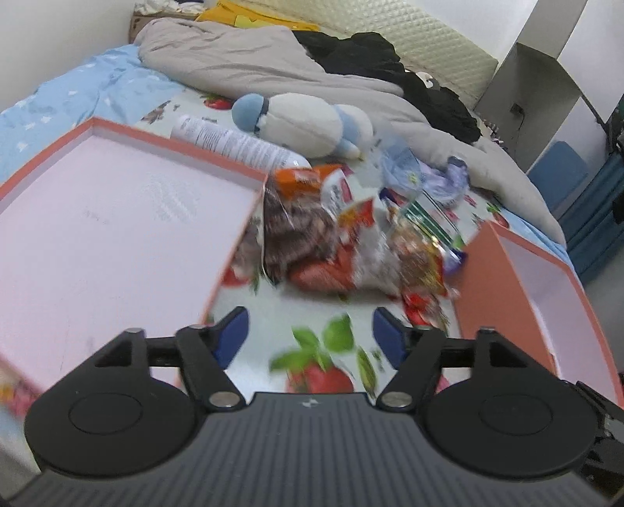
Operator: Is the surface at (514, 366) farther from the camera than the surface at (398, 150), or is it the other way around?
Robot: surface at (398, 150)
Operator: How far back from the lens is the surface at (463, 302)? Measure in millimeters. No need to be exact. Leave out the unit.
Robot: 372
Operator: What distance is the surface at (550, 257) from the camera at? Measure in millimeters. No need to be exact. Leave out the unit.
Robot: 411
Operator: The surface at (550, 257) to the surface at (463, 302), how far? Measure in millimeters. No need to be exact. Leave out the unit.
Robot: 242
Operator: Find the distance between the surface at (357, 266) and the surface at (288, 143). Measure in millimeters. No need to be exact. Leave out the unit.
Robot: 216
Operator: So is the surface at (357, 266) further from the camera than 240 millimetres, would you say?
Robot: Yes.
